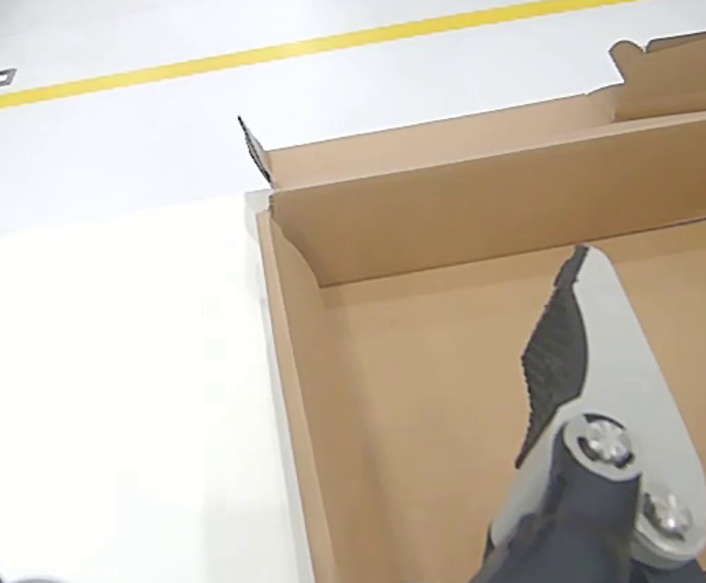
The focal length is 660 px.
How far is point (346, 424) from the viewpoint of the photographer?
31.9 cm

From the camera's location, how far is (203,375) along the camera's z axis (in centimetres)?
37.9

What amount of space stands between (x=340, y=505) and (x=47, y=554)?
0.517 feet

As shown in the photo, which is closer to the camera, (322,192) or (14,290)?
(322,192)

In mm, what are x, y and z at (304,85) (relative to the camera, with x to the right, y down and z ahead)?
(-137, -609, 1905)

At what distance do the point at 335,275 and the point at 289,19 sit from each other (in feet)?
6.642

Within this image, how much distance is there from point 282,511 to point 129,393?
11.3 centimetres

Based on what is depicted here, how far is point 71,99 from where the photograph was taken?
1.921 meters

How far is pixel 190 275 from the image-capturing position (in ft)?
1.411

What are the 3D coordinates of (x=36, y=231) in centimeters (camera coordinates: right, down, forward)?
(-23.7, -4.3, 45.9)

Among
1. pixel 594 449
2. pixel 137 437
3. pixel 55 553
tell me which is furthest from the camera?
pixel 137 437

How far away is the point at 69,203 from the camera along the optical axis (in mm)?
1601

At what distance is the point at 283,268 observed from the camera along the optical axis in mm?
341

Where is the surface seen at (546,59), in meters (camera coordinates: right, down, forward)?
(0.550, -0.660, 1.920)

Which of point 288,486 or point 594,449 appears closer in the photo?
point 594,449

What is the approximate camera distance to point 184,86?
1944mm

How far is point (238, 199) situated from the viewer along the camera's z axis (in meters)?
0.480

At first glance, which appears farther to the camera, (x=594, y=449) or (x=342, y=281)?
(x=342, y=281)

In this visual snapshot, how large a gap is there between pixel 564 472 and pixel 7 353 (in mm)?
386

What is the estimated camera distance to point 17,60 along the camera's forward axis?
2.134m

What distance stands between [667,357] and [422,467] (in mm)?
140

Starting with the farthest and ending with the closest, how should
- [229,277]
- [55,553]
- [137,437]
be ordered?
[229,277] → [137,437] → [55,553]

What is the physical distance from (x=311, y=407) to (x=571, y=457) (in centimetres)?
20.3
